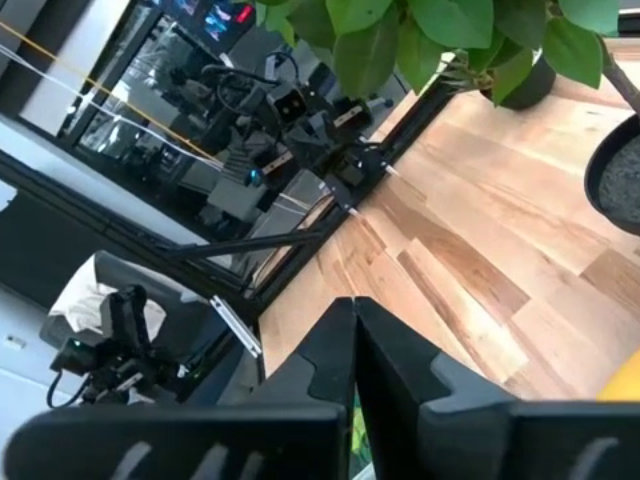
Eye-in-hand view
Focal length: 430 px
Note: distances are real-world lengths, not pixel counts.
Question: need distance the spot at pixel 547,315 to the spot at pixel 619,375
Tell me briefly.
Answer: I'd say 90 mm.

Question: Could you tell me how far apart the spot at pixel 63,58 and the spot at pixel 576,312 really are? Tell me briefly.
Answer: Looks like 3539 mm.

Question: Please tell me the depth of the spot at pixel 156,195 as seen from the camera. Tell me briefly.
Answer: 3560 mm or so.

Question: Hey, which is nearer the camera, the spot at pixel 619,375 or the spot at pixel 103,124? Tell me briefly.
Answer: Pretty sure it's the spot at pixel 619,375.

Question: What distance is the spot at pixel 576,312 from the camera at? Tell me briefly.
Answer: About 393 mm from the camera.

Question: Depth of the spot at pixel 619,359 from the viewer? Tell me briefly.
Answer: The spot at pixel 619,359 sits about 344 mm away.

